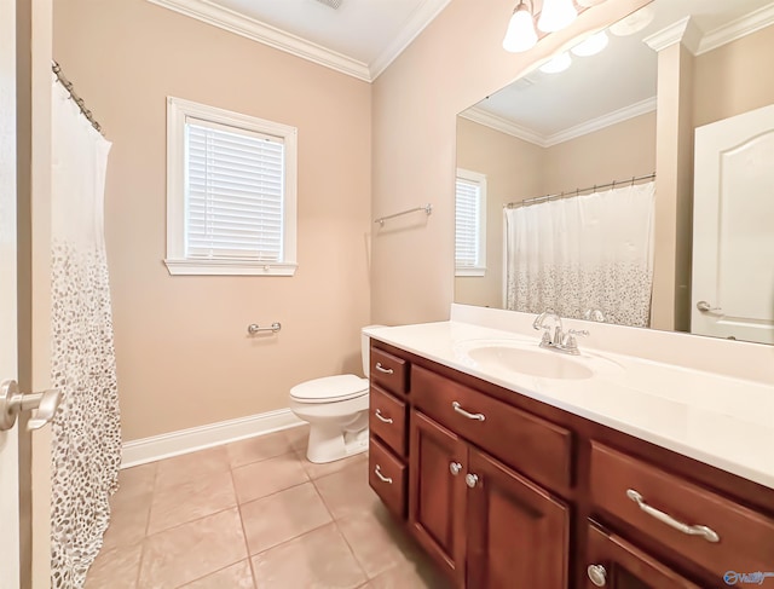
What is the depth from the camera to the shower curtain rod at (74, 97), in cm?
123.2
